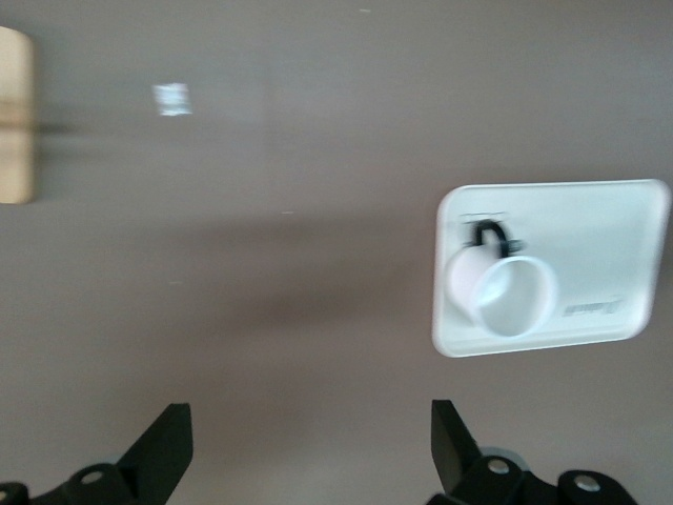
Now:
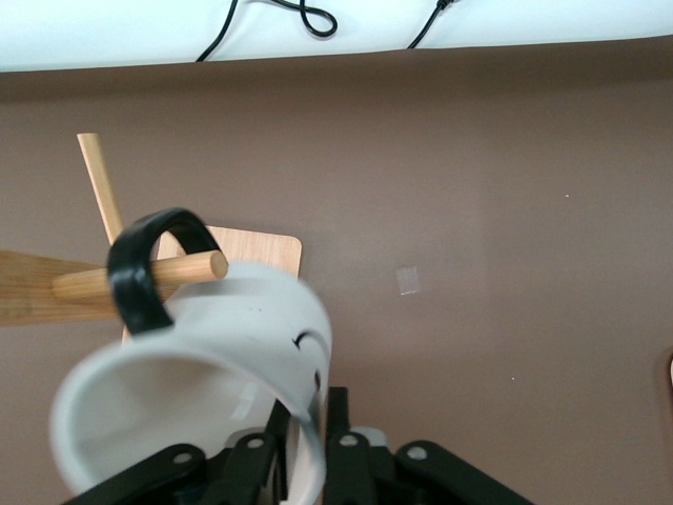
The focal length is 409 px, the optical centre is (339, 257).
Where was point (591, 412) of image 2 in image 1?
[360, 245]
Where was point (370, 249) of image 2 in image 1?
[125, 57]
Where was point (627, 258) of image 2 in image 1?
[419, 91]
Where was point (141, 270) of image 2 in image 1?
moved
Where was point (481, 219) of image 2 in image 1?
[261, 30]
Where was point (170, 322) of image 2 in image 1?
moved
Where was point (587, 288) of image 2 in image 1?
[373, 121]
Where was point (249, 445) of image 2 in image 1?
on the gripper
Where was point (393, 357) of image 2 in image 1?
[158, 184]
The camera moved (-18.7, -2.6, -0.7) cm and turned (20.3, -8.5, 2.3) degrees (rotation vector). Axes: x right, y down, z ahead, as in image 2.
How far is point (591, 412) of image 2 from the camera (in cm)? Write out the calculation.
Same point in image 1: (360, 245)
Lens distortion: small
With the camera's turn undone = (360, 245) rotated by (-20.3, 8.5, -2.3) degrees = (428, 394)
Parallax in x = 428 - 591 = -163 px
Pixels from centre = 428 - 339 = 89 px
Depth = (focal length × move right - pixels from centre × move ahead) / parallax = (409 × (-18.7) - 89 × (-0.7)) / (-163) = (-7648.3 - (-62.3)) / (-163) = -7586 / (-163) = 46.5 cm
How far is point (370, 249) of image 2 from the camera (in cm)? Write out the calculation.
Same point in image 1: (125, 57)
Lens distortion: small
With the camera's turn undone = (125, 57) rotated by (-20.3, 8.5, -2.3) degrees = (209, 228)
Parallax in x = 209 - 370 = -161 px
Pixels from centre = 209 - 339 = -130 px
Depth = (focal length × move right - pixels from centre × move ahead) / parallax = (409 × (-18.7) - (-130) × (-0.7)) / (-161) = (-7648.3 - 91) / (-161) = -7739.3 / (-161) = 48.1 cm
